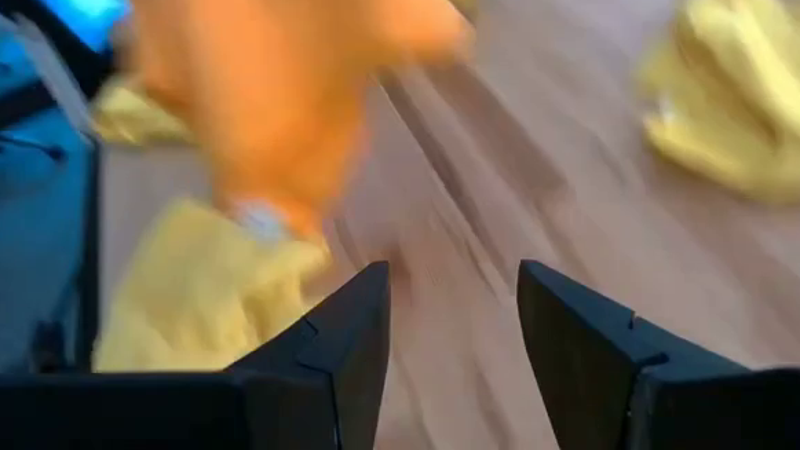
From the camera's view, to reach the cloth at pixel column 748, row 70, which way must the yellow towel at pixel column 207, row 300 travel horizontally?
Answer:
right
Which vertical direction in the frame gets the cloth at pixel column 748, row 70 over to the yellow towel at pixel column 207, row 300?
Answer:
down
